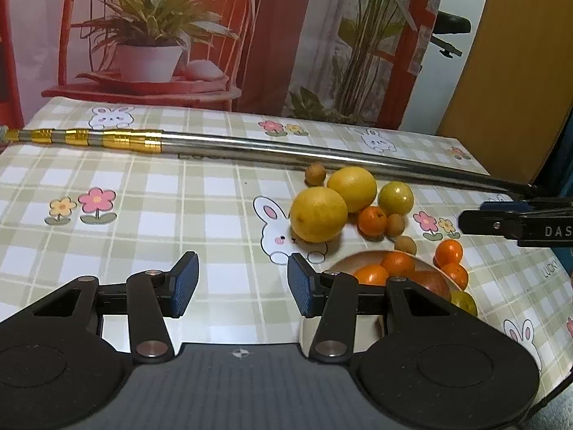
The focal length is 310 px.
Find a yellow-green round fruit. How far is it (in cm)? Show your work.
Location: (354, 184)
Edges: (339, 169), (370, 205)
Span in the image = √((370 − 339)² + (205 − 169)²) = 48 px
Physical span ≈ 5.3 cm
Distance from the camera = focal length × physical span ÷ span in the image = 310 × 5.3 ÷ 48 = 34.2 cm
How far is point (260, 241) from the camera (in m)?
0.296
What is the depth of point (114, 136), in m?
0.354
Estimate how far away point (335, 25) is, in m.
0.583
